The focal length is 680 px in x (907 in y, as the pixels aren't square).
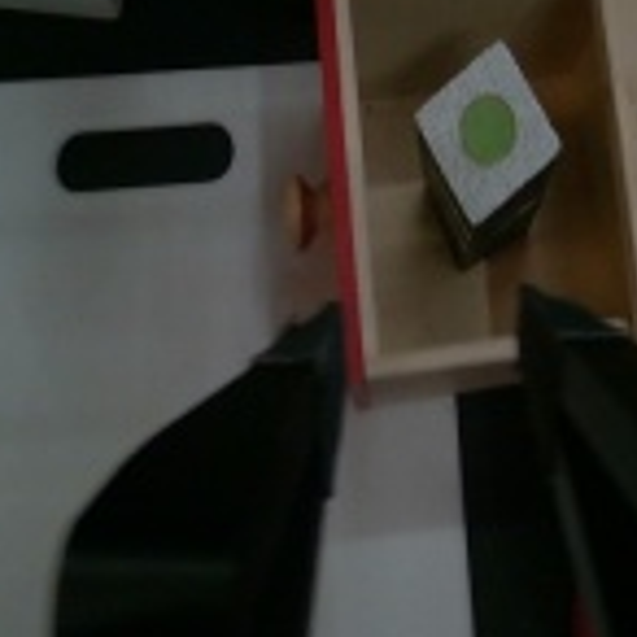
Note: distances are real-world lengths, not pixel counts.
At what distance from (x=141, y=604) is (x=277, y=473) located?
0.020 meters

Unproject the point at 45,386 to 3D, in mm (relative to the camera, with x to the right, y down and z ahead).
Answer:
(-121, 22, 325)

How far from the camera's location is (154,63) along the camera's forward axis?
0.346 metres

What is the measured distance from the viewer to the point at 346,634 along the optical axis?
30.3 centimetres

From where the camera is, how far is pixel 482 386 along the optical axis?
29.1 centimetres

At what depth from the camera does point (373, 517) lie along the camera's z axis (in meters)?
0.310

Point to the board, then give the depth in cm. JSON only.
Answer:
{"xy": [58, 303], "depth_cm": 33.0}

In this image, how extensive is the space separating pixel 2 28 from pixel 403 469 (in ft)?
0.841

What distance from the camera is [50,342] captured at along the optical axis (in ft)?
1.075

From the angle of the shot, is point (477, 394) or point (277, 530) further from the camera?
point (477, 394)

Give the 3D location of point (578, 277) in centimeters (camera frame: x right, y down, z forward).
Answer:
(12.4, -1.5, 31.4)

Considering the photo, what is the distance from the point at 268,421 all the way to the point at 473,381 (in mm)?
195

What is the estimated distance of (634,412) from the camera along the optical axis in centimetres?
8.8

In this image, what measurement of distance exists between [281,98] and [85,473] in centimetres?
15.8

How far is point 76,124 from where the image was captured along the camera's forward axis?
0.343 m

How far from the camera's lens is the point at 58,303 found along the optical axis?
0.330 meters

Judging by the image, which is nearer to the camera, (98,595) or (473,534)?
(98,595)

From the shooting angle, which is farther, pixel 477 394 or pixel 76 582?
pixel 477 394
